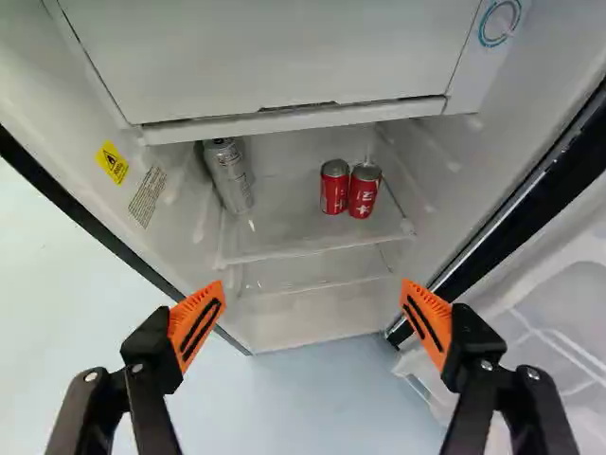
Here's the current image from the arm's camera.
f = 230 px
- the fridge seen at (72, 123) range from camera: 6.6 inches.
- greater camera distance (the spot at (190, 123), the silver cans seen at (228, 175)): The silver cans seen at (228, 175).
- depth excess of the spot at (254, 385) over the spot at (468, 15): 17.7 inches.
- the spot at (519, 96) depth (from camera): 8.6 inches.
